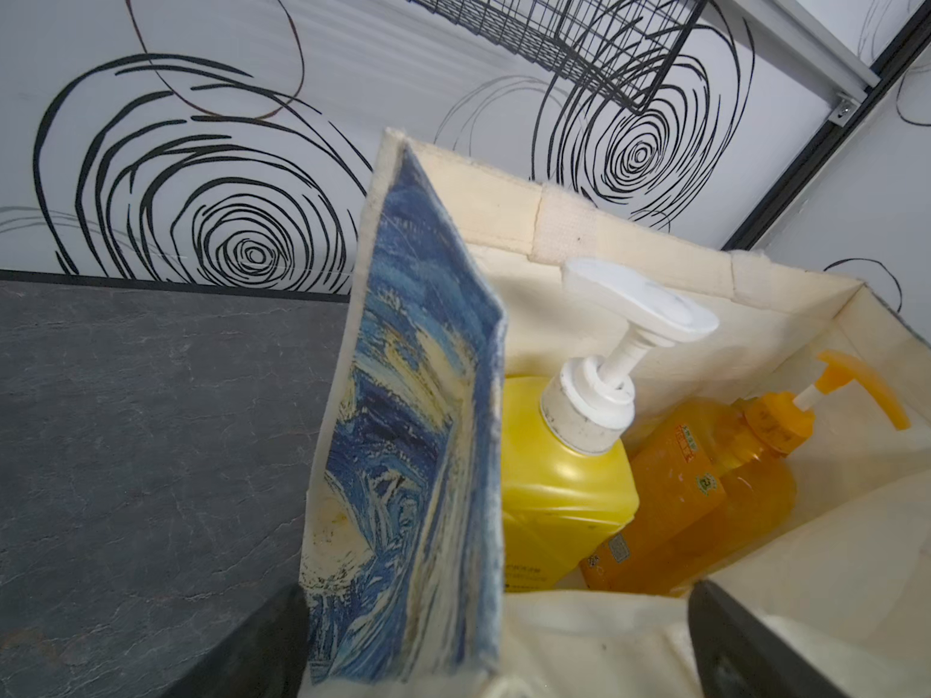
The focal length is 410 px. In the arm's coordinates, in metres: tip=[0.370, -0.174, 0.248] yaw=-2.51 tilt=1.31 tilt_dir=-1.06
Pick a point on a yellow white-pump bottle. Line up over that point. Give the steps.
Yellow white-pump bottle: pixel (560, 490)
Spot straight below the gripper: below the image
Offset right in the image ≈ 0.039 m
Offset up in the image ≈ 0.050 m
Image right, in the arm's axes = (cos(yaw), sin(yaw)) = (cos(-2.51), sin(-2.51)) = (-0.807, -0.590)
Image up, in the arm's axes = (-sin(yaw), cos(yaw)) = (0.590, -0.807)
Move = offset right × image right + offset up × image up = 0.039 × (-0.807, -0.590) + 0.050 × (0.590, -0.807) = (-0.002, -0.063) m
New position = tip + move = (0.370, -0.174) + (-0.002, -0.063) = (0.368, -0.237) m
Distance to move = √((-0.002)² + (-0.063)²) = 0.063 m
Lined up to begin with (within 0.02 m)? 0.063 ≥ 0.02, so no
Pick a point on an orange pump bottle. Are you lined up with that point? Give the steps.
Orange pump bottle: pixel (718, 494)
Spot straight below the gripper: below the image
Offset right in the image ≈ 0.187 m
Offset up in the image ≈ 0.103 m
Image right, in the arm's axes = (cos(yaw), sin(yaw)) = (cos(-2.51), sin(-2.51)) = (-0.807, -0.590)
Image up, in the arm's axes = (-sin(yaw), cos(yaw)) = (0.590, -0.807)
Move = offset right × image right + offset up × image up = 0.187 × (-0.807, -0.590) + 0.103 × (0.590, -0.807) = (-0.090, -0.193) m
New position = tip + move = (0.370, -0.174) + (-0.090, -0.193) = (0.280, -0.367) m
Distance to move = √((-0.090)² + (-0.193)²) = 0.213 m
Lined up (within 0.02 m)? 0.213 ≥ 0.02, so no
